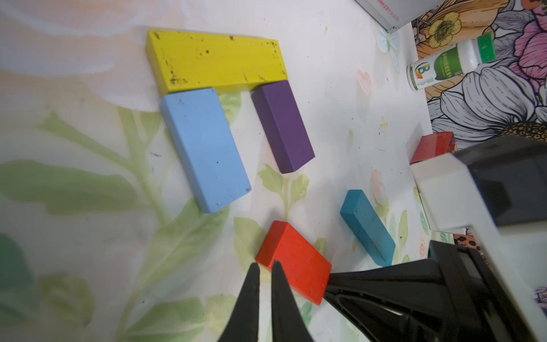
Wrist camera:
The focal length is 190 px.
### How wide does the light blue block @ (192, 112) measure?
3.0 centimeters.

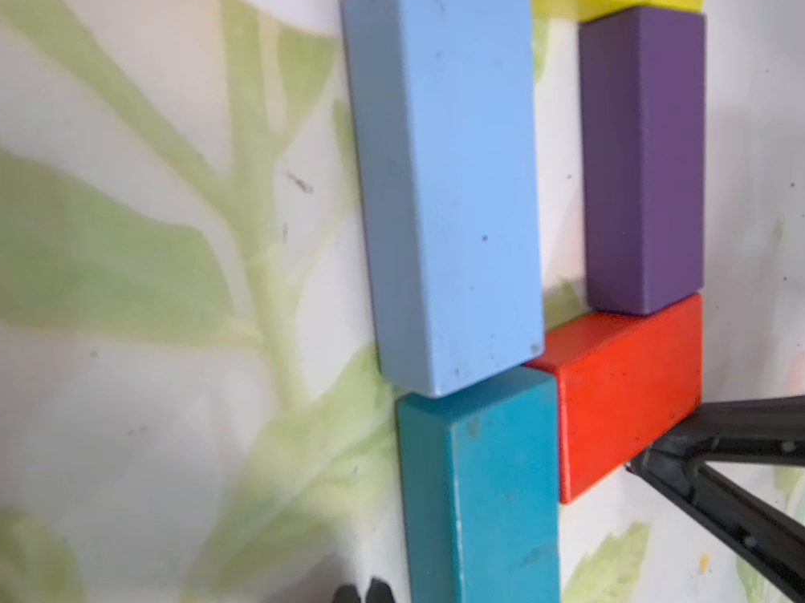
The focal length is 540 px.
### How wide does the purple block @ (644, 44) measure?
3.0 centimeters.

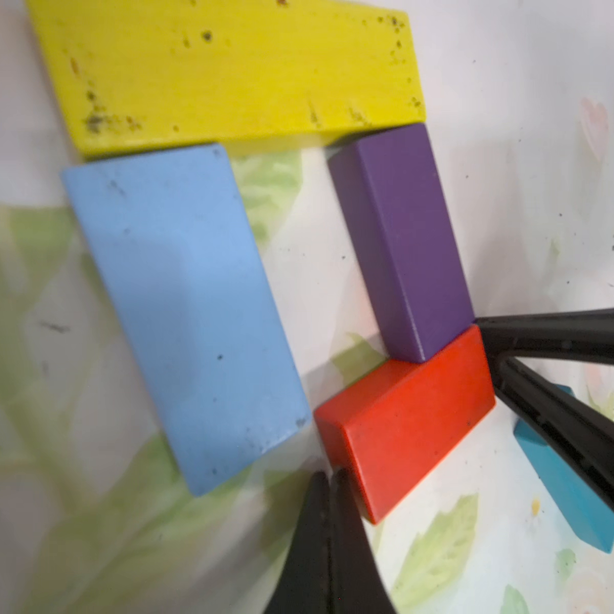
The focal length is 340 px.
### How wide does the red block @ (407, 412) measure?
3.2 centimeters.

